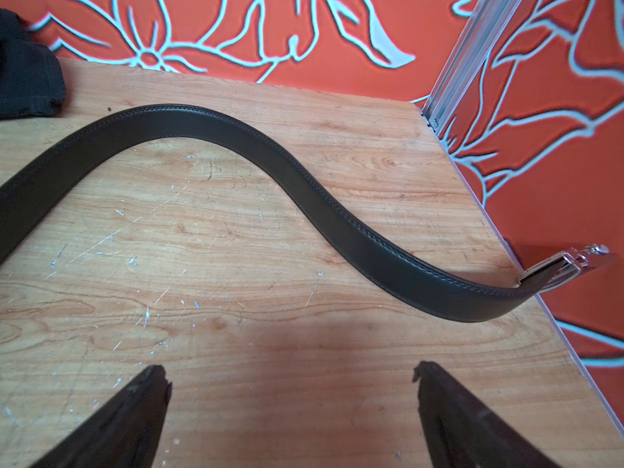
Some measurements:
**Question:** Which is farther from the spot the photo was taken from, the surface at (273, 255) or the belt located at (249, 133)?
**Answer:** the belt located at (249, 133)

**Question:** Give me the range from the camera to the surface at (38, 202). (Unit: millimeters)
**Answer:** about 183 mm

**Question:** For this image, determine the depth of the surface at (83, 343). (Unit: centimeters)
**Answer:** about 14.7 cm

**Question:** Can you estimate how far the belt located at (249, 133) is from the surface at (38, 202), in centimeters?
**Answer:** about 17.6 cm

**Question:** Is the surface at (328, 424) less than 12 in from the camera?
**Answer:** yes

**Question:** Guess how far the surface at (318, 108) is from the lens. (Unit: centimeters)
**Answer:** about 36.9 cm

